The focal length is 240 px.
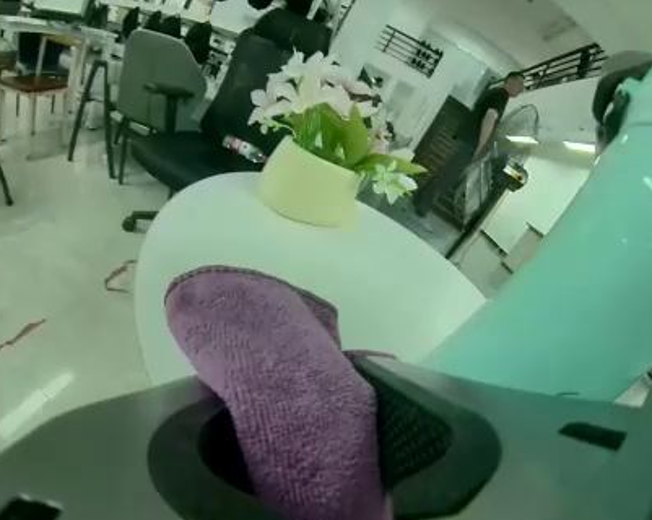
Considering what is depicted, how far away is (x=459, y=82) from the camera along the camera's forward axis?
534.6 centimetres

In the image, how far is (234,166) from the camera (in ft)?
2.911

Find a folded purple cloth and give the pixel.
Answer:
(285, 418)

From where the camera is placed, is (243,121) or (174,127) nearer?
(174,127)

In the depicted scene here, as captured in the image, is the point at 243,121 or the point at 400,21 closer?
the point at 243,121

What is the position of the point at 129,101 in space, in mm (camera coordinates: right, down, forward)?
(-891, -696, 790)

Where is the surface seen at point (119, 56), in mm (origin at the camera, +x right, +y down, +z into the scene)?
(-1492, -1430, 1084)

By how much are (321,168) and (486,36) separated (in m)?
8.145

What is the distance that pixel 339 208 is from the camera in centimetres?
31.2

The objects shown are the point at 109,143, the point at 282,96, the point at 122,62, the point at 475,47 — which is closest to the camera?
the point at 282,96

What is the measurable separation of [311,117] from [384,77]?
7689 mm

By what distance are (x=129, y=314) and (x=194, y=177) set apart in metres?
0.523

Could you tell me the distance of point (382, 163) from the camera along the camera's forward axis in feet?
0.897

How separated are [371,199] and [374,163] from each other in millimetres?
2043

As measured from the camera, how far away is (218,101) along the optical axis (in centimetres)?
95.0

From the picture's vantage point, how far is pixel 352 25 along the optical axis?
1.211 metres

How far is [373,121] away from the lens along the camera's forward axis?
0.267m

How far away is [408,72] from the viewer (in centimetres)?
560.3
